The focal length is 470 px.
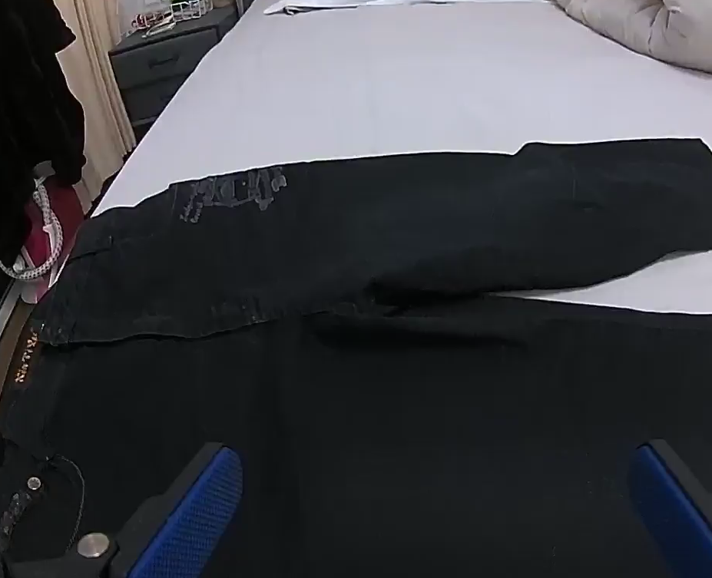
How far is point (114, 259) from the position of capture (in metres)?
0.38

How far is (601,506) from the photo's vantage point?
0.20 metres

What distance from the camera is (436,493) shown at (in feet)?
0.73

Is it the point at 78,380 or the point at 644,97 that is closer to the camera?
the point at 78,380

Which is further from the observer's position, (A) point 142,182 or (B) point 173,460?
(A) point 142,182

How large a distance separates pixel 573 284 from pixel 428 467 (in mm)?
178

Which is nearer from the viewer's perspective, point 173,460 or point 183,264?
point 173,460

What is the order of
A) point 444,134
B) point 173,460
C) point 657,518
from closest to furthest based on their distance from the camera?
point 657,518 → point 173,460 → point 444,134

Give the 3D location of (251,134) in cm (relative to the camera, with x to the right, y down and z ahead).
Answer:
(-13.5, -19.2, 56.4)

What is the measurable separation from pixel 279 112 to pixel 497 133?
289 millimetres

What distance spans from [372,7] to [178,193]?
2.880ft

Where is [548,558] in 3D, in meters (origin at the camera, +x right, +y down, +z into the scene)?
(0.089, 0.131, 0.188)

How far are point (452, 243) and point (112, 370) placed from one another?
269mm

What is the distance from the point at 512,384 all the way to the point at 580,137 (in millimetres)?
353

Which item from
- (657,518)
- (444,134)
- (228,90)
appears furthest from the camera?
(228,90)

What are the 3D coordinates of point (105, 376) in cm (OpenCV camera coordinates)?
(-17.8, 5.9, 29.7)

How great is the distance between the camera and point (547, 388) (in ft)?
0.86

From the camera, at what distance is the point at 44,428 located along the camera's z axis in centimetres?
26.9

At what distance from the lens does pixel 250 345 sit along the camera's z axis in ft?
1.02

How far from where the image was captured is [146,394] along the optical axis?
0.29m

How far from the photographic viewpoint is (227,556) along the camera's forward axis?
0.21 m

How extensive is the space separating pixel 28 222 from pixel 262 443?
4.727 feet

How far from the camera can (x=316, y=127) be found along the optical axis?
0.55 metres
